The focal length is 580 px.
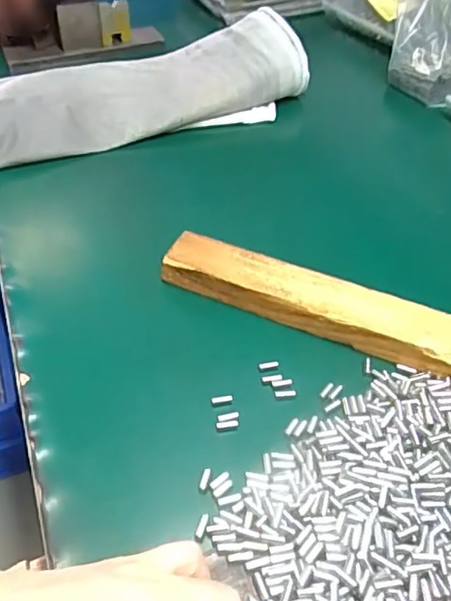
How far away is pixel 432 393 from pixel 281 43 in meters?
0.45

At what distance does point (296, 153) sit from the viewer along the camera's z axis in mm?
752

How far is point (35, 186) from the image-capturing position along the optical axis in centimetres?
55.0

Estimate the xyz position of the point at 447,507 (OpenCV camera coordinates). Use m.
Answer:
(0.119, 0.111, 0.315)

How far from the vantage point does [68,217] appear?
1.886 ft

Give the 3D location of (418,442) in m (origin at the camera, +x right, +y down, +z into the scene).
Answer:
(0.109, 0.080, 0.332)

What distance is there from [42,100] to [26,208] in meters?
0.12

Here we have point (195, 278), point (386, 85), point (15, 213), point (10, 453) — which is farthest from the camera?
point (10, 453)

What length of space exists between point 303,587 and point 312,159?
0.57m

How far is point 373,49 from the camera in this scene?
76.8 cm

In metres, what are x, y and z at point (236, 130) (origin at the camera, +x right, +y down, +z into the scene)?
(0.011, -0.185, 0.635)

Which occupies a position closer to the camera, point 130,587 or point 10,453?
point 130,587

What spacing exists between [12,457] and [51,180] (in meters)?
0.69

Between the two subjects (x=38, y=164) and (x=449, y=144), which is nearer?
(x=38, y=164)

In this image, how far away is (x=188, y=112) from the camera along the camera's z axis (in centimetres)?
60.8

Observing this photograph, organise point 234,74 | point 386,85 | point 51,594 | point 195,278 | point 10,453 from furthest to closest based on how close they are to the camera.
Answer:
point 10,453
point 386,85
point 234,74
point 195,278
point 51,594

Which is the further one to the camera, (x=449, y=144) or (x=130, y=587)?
(x=449, y=144)

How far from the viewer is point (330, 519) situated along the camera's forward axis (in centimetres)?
30.6

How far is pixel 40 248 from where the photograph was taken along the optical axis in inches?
23.13

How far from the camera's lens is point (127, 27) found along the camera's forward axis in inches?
29.96

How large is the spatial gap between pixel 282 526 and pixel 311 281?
180mm

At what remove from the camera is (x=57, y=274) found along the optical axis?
23.87 inches

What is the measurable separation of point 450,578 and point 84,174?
461mm
